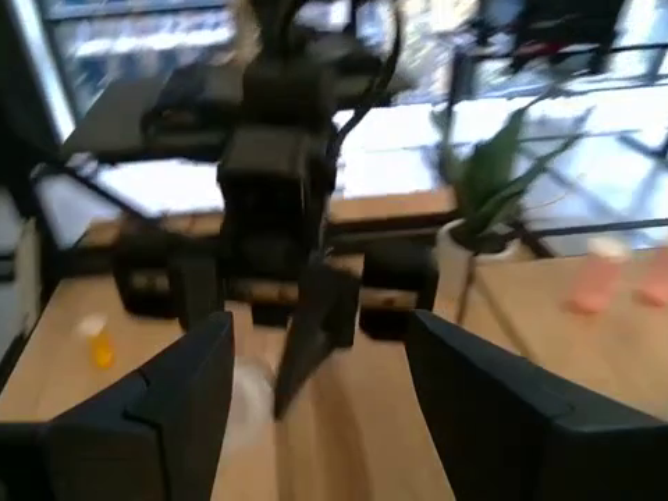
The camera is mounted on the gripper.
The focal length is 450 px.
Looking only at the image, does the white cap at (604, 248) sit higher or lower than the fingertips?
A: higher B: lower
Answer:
A: higher
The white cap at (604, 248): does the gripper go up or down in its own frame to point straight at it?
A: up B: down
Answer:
B: down
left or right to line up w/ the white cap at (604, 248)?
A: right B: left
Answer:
A: right
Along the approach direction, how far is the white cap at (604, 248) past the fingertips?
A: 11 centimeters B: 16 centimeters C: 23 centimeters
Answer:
C: 23 centimeters
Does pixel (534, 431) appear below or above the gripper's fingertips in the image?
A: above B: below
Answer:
B: below
